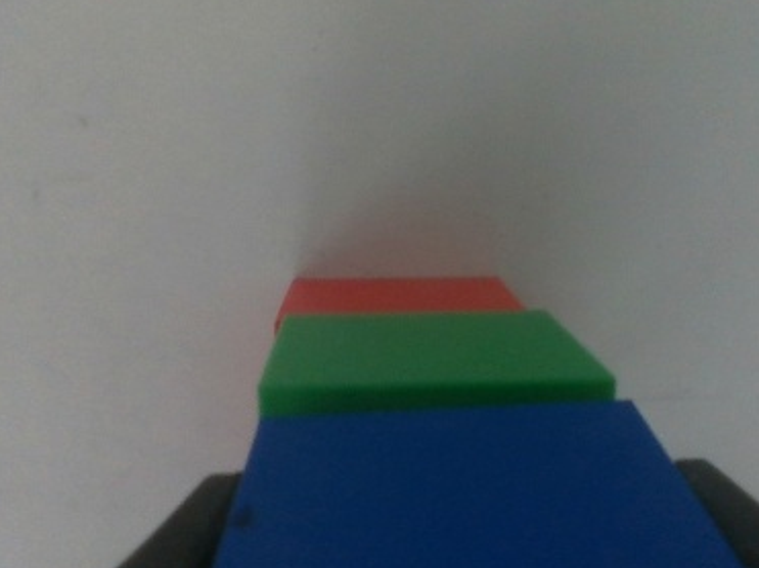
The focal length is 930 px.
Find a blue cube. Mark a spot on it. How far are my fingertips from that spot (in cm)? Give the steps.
Where the fingertips would meet: pixel (469, 547), depth ~ 11.9 cm
Blue cube: pixel (461, 540), depth ~ 10.6 cm
Ahead = object depth - fingertip depth = 10.6 - 11.9 = -1.3 cm
Right of the fingertips ~ -0.1 cm
Down from the fingertips ~ -0.4 cm
Straight-line distance = sqrt(ahead**2 + right**2 + down**2) = sqrt((-1.3)**2 + (-0.1)**2 + (-0.4)**2) = 1.4 cm
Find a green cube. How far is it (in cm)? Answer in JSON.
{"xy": [477, 358], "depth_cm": 17.8}
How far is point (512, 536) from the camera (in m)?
0.11
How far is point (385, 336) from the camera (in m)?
0.18
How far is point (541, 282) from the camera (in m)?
0.22
